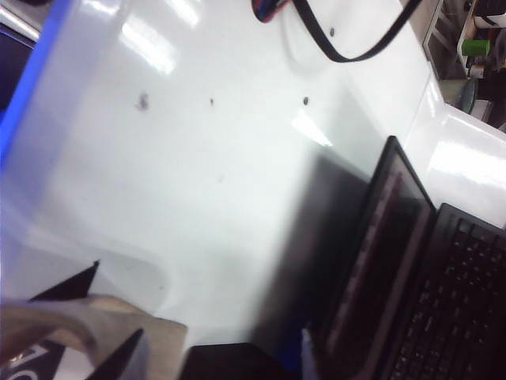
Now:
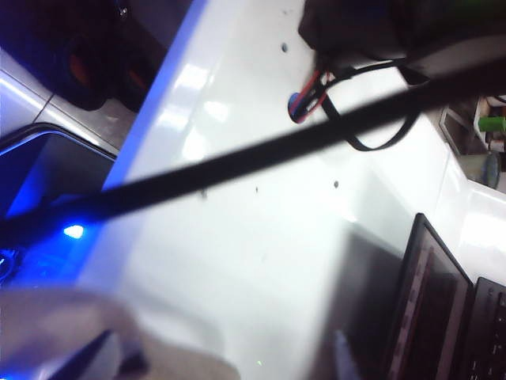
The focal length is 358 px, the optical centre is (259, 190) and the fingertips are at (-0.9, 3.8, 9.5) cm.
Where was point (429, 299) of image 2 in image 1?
[391, 223]
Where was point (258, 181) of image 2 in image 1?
[214, 92]
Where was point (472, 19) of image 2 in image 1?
out of view
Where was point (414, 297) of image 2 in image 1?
[377, 221]
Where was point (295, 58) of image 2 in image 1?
out of view
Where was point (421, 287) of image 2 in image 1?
[385, 212]
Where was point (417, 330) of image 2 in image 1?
[376, 254]
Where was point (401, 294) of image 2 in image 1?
[363, 219]
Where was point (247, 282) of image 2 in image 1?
[199, 205]
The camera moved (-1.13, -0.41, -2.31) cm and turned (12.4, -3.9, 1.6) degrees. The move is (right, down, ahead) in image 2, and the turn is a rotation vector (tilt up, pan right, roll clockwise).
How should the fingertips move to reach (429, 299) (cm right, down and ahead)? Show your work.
In image 1: (391, 223)
Lens distortion: small
Without the rotation = (391, 223) rotated by (-12.4, 3.9, -1.6) degrees = (428, 302)
Parallax in y = 302 - 299 = 3 px, too small to triangulate
Estimated depth: about 30.9 cm
Right of the camera = (x - centre x) * depth / focal length = (429 - 259) * 30.9 / 358 = 14.7 cm
Down from the camera = (y - centre y) * depth / focal length = (299 - 190) * 30.9 / 358 = 9.4 cm
Offset = (right, down, depth) - fingertips = (14.7, 9.4, 30.9) - (-0.9, 3.8, 9.5) = (15.6, 5.6, 21.4) cm
If I closed now, would that point be between the fingertips? no
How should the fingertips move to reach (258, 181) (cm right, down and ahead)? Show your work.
In image 1: (214, 92)
Lens distortion: small
Without the rotation = (214, 92) rotated by (-12.4, 3.9, -1.6) degrees = (238, 173)
Parallax in x = 238 - 258 = -20 px
Pixels from centre = 238 - 259 = -21 px
Depth = (focal length * move right - pixels from centre * move ahead) / parallax = (358 * (-1.13) - (-21) * (-2.31)) / (-20) = (-404.54 - 48.51) / (-20) = -453.05 / (-20) = 22.7 cm
Right of the camera = (x - centre x) * depth / focal length = (258 - 259) * 22.7 / 358 = -0.1 cm
Down from the camera = (y - centre y) * depth / focal length = (181 - 190) * 22.7 / 358 = -0.6 cm
Offset = (right, down, depth) - fingertips = (-0.1, -0.6, 22.7) - (-0.9, 3.8, 9.5) = (0.8, -4.4, 13.2) cm
If I closed now, would that point be between the fingertips? no
